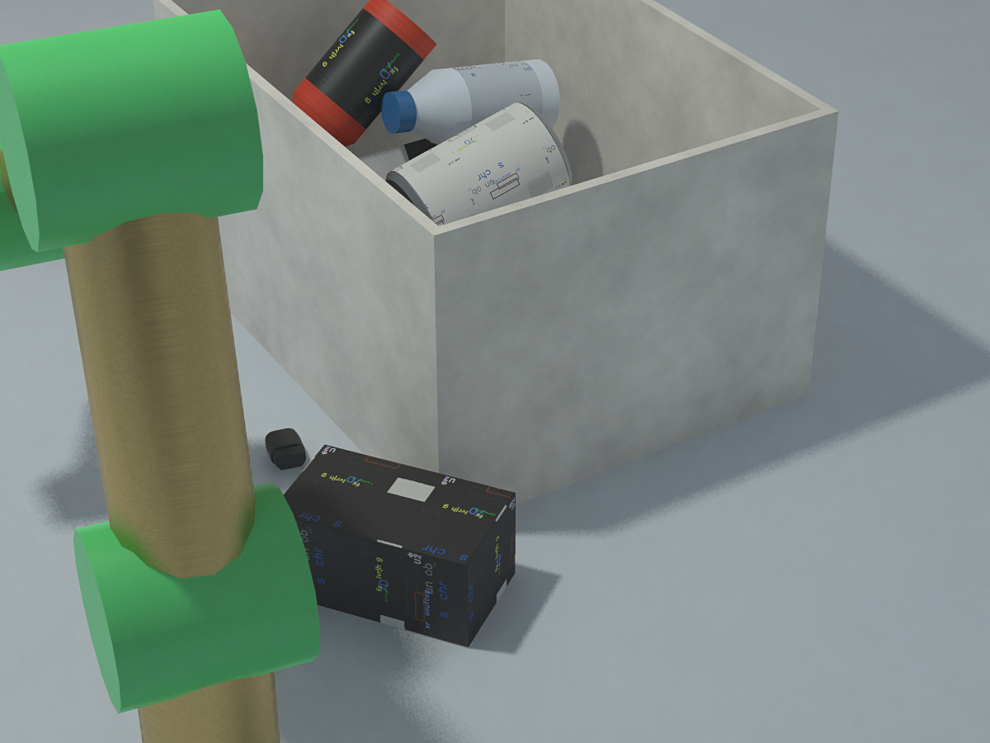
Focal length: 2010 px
**Question:** Estimate depth: the bottle at (469,97). Measure in meters. Return JSON.
**Answer:** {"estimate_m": 1.45}

**Question:** what is distance of point (773,352) to the camera
Measure in meters. Return JSON.
**Answer:** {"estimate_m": 1.37}

**Question:** From the camera's point of view, is the box at (404,542) or point (298,330) farther away? Return JSON.
**Answer:** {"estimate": "point (298,330)"}

**Question:** Give me the depth of point (295,362). Measure in meters. Return JSON.
**Answer:** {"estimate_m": 1.41}

